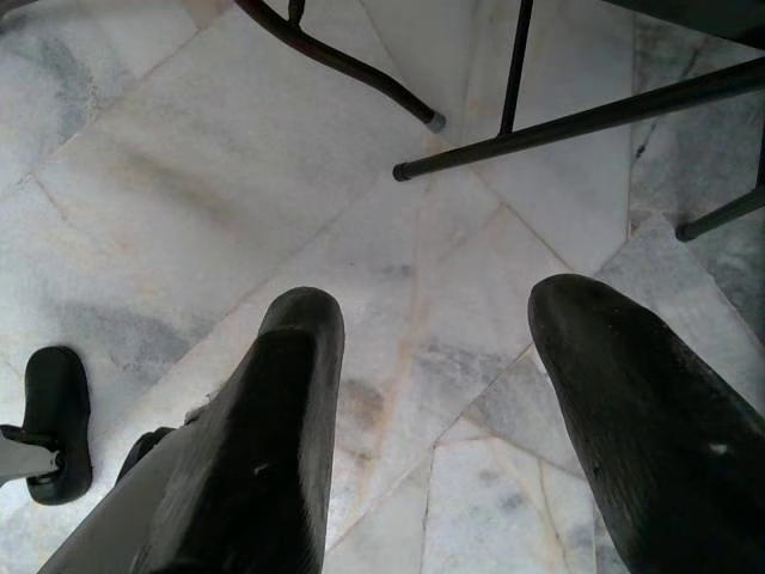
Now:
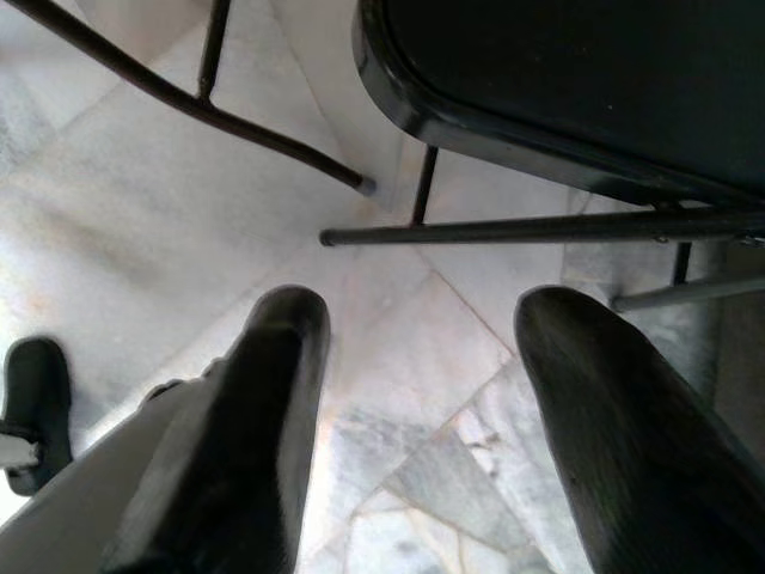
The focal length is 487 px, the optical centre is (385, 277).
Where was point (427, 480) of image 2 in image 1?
[506, 408]
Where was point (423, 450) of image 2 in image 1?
[501, 379]
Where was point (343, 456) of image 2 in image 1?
[423, 386]
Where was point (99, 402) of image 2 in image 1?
[183, 337]
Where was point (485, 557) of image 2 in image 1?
[567, 485]
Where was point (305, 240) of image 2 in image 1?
[378, 176]
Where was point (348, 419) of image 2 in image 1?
[426, 349]
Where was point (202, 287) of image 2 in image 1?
[280, 223]
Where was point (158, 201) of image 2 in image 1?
[236, 142]
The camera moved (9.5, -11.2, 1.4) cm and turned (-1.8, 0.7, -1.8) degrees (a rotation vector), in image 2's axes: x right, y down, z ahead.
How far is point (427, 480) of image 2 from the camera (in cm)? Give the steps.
Same point in image 1: (506, 408)
Lens distortion: small
Without the rotation = (506, 408) rotated by (1.8, -0.7, 1.8) degrees = (495, 395)
Shift in y = 395 - 480 = -85 px
Pixels from centre = 395 - 277 = 118 px
Depth = (focal length * move down - pixels from centre * move ahead) / shift = (487 * (-11.2) - 118 * 1.4) / (-85) = (-5454.4 - 165.2) / (-85) = -5619.6 / (-85) = 66.1 cm
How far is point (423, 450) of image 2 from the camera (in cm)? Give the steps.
Same point in image 1: (501, 379)
Lens distortion: small
Without the rotation = (501, 379) rotated by (1.8, -0.7, 1.8) degrees = (491, 366)
Shift in y = 366 - 450 = -84 px
Pixels from centre = 366 - 277 = 89 px
Depth = (focal length * move down - pixels from centre * move ahead) / shift = (487 * (-11.2) - 89 * 1.4) / (-84) = (-5454.4 - 124.6) / (-84) = -5579 / (-84) = 66.4 cm
